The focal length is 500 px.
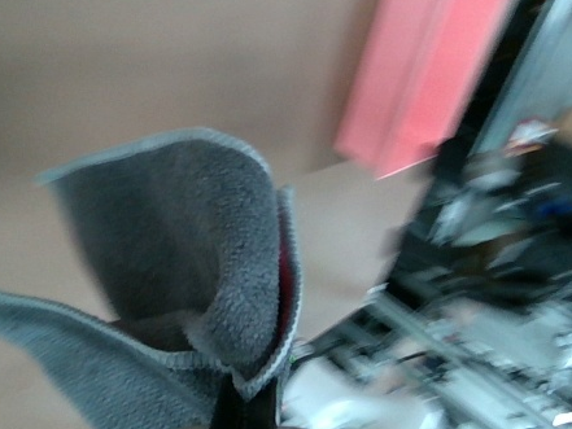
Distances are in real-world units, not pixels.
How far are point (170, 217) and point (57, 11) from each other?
29.3 cm

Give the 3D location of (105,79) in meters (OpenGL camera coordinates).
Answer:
(-0.165, 0.123, -0.455)

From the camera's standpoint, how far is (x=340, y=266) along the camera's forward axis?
106.4 centimetres

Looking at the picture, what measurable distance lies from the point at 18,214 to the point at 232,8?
29.5cm

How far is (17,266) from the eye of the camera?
1.611ft

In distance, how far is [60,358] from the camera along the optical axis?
18.7 cm

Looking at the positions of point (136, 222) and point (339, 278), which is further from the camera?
point (339, 278)

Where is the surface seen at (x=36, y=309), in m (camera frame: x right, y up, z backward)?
(-0.094, -0.036, -0.187)

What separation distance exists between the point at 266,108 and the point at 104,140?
0.740ft

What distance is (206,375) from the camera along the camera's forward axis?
6.34 inches

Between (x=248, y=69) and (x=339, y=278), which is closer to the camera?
(x=248, y=69)

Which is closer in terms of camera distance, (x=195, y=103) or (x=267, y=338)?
(x=267, y=338)

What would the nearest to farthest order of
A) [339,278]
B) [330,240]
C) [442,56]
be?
[442,56] < [330,240] < [339,278]

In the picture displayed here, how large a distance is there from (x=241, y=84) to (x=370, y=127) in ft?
0.814

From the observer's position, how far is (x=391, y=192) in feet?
3.460

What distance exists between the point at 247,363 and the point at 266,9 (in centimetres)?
48.3

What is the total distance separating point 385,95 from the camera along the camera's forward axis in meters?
0.728

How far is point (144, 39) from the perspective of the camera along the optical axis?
463 millimetres

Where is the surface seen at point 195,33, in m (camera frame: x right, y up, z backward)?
(-0.091, 0.182, -0.501)

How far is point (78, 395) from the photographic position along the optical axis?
184mm

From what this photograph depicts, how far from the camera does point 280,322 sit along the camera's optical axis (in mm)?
161

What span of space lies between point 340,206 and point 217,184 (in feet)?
2.522

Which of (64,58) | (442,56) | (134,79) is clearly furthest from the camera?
(442,56)
